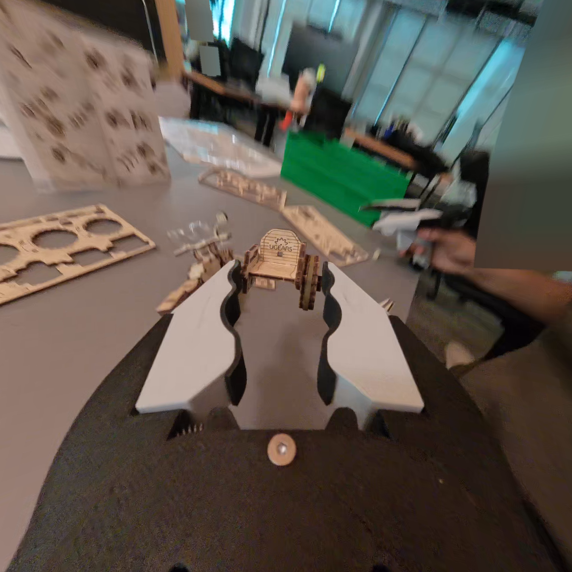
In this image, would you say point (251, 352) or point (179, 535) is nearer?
point (179, 535)

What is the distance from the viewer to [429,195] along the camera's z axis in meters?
2.695

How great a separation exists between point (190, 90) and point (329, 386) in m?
3.645

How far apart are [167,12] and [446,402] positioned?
58.6 centimetres

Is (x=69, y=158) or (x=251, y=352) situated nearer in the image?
(x=251, y=352)

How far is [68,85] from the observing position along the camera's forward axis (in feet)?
0.887

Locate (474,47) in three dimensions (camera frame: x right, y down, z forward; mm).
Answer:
(3651, -4614, 4643)

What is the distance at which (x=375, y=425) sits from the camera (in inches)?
2.55

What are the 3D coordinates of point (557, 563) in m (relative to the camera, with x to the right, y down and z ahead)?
(0.177, 0.181, 0.156)

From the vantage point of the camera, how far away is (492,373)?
26.6 cm

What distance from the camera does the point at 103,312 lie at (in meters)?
0.196

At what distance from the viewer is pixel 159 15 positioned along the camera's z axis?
1.169 feet

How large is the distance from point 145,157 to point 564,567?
578 millimetres

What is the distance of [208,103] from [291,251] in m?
4.372

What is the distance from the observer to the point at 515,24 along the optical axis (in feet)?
12.623

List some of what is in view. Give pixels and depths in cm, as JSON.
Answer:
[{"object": "table", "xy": [77, 334], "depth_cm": 17.7}]

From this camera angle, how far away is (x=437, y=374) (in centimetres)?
7.0

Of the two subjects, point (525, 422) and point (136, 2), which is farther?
point (136, 2)
